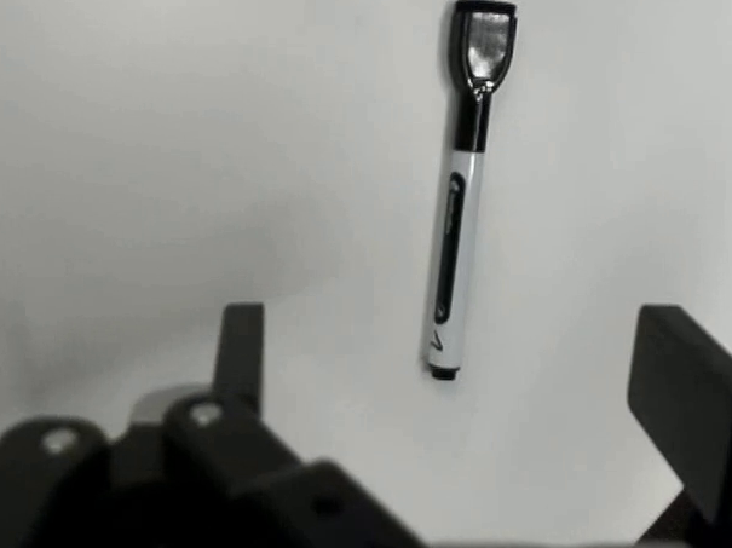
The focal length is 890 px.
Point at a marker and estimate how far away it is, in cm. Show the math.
Pixel: (484, 19)
Opposite edges: (436, 377), (486, 0)
Span in pixels = √((486 − 436)² + (377 − 0)²) = 380 px
Actual span ≈ 12.6 cm
Depth = focal length × actual span / span in pixels = 890 × 12.6 / 380 = 29.5 cm
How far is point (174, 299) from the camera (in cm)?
28.6
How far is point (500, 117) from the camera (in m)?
0.294
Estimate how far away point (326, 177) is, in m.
0.287
